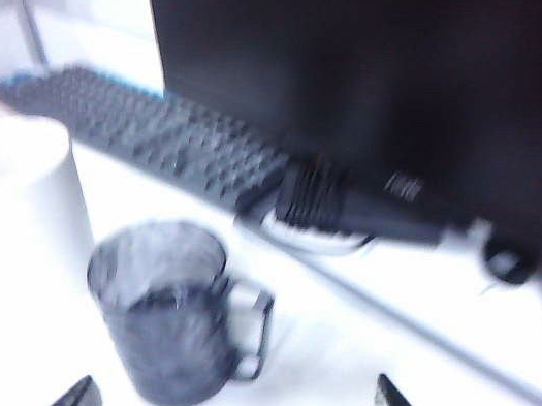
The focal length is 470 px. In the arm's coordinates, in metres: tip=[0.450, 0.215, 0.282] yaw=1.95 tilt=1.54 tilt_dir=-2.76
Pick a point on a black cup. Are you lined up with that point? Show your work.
Black cup: pixel (168, 310)
Where the gripper would land if lowered straight down: below the picture
Offset right in the picture ≈ -0.047 m
Offset up in the picture ≈ 0.106 m
Picture right, in the arm's axes = (cos(yaw), sin(yaw)) = (cos(1.95), sin(1.95)) = (-0.370, 0.929)
Picture up, in the arm's axes = (-sin(yaw), cos(yaw)) = (-0.929, -0.370)
Move = offset right * picture right + offset up * picture up = -0.047 * (-0.370, 0.929) + 0.106 * (-0.929, -0.370) = (-0.081, -0.083) m
Goal = tip + move = (0.450, 0.215) + (-0.081, -0.083) = (0.369, 0.132) m
Length of the move = sqrt((-0.081)^2 + (-0.083)^2) = 0.116 m
Lined up (within 0.02 m)? 0.116 >= 0.02, so no
